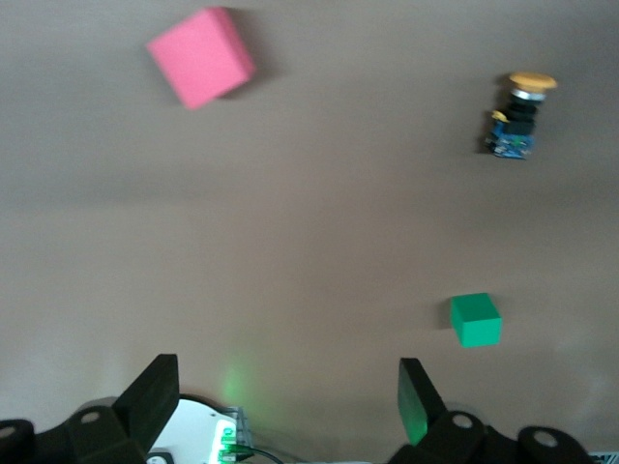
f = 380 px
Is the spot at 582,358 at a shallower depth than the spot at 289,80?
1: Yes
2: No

2

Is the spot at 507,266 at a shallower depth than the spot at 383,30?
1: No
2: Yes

1

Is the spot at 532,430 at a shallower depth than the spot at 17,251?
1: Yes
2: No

1

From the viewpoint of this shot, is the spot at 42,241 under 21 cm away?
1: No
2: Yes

1

